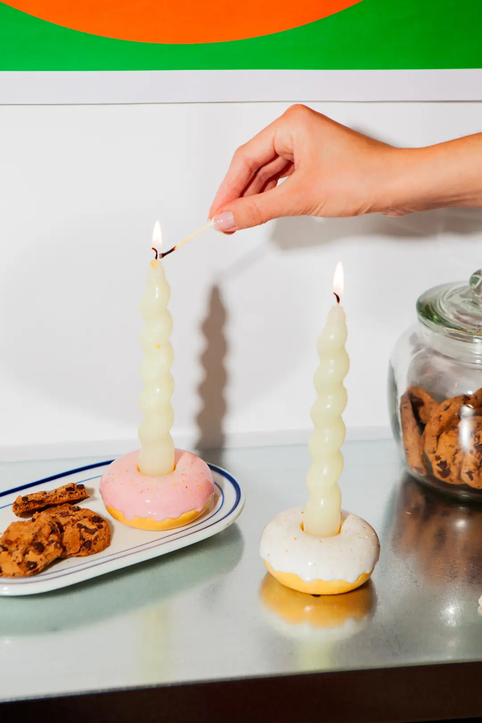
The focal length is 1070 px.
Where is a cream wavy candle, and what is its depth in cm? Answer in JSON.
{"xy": [329, 422], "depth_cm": 81.7}
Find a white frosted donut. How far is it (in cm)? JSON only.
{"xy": [318, 554], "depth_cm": 81.6}
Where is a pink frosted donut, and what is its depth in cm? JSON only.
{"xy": [157, 492], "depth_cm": 87.5}
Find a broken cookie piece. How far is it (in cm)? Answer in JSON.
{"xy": [48, 499], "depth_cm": 90.7}
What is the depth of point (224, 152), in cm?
102.2
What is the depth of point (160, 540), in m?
0.87
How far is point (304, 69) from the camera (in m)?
1.00
